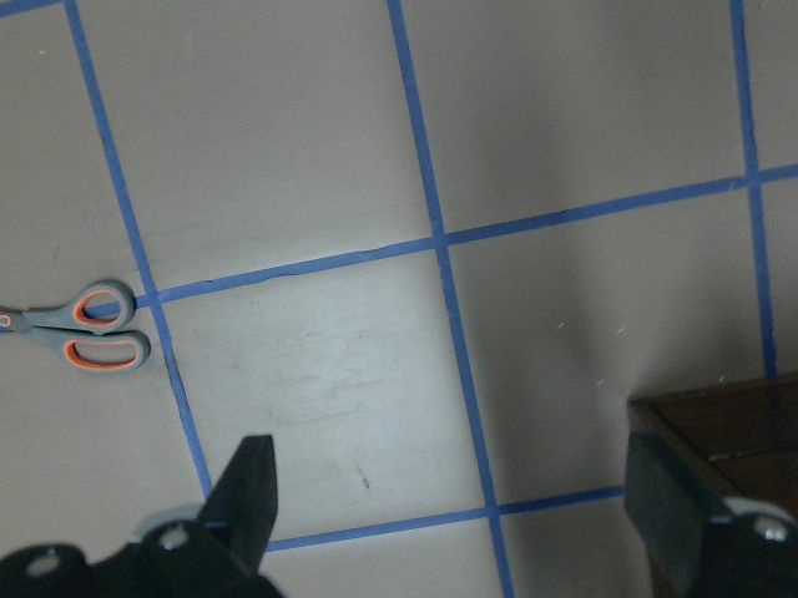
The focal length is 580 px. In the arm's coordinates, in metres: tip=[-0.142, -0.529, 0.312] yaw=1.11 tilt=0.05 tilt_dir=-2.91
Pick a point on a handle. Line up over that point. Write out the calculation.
Handle: at (65, 341)
Where the gripper would land: (444, 280)
Error right in the image ≈ -0.307 m
Error up in the image ≈ -0.047 m
Image right, in the arm's axes = (cos(yaw), sin(yaw)) = (cos(1.11), sin(1.11)) = (0.445, 0.896)
Image up, in the arm's axes = (-sin(yaw), cos(yaw)) = (-0.896, 0.445)
Move = error right × image right + error up × image up = -0.307 × (0.445, 0.896) + (-0.047) × (-0.896, 0.445) = (-0.095, -0.296) m
Target = tip + move = (-0.142, -0.529) + (-0.095, -0.296) = (-0.237, -0.825) m
Length of the move = √((-0.095)² + (-0.296)²) = 0.311 m
Lined up to begin with (within 0.02 m)? 0.311 ≥ 0.02, so no
